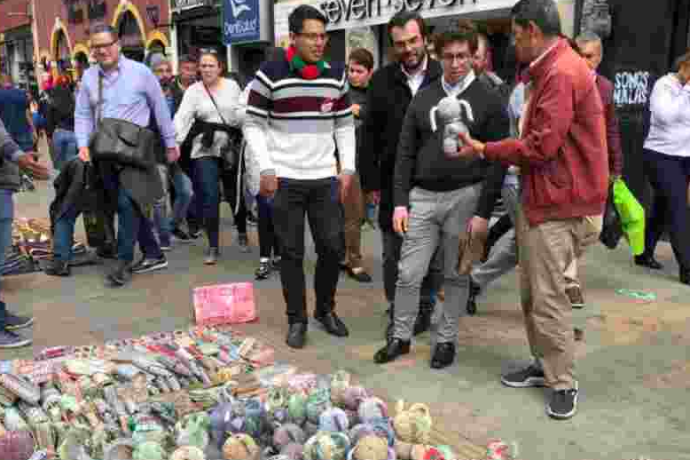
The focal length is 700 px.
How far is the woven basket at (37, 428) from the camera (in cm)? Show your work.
Opposite edges: (31, 405), (49, 448)
Physical size ≈ 18.9 cm
Apparent size = √((49 − 31)² + (448 − 405)²) = 47 px
Depth = focal length × physical size / apparent size = 700 × 18.9 / 47 = 281.5 cm
